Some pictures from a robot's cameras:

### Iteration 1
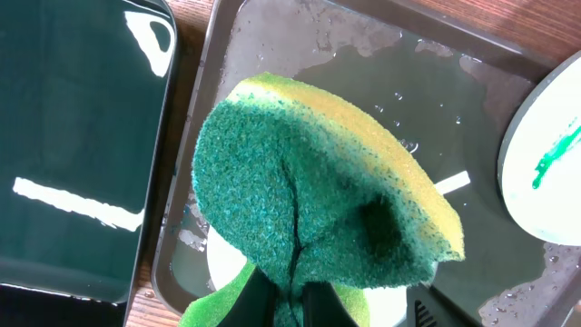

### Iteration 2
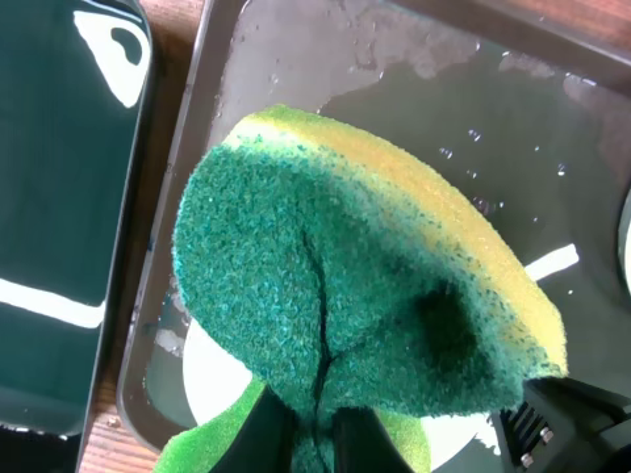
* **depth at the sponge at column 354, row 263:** 6.8 cm
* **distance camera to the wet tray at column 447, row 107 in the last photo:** 22.1 cm
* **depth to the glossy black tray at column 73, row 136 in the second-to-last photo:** 22.3 cm
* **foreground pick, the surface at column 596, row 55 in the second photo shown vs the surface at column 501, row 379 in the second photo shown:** The surface at column 501, row 379 in the second photo shown
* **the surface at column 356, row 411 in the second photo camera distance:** 6.8 cm
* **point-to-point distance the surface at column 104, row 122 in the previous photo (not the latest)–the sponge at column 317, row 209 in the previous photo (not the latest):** 21.4 cm
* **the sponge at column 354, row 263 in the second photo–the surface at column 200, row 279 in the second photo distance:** 2.7 cm
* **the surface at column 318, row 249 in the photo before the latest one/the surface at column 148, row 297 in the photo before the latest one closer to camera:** The surface at column 318, row 249 in the photo before the latest one
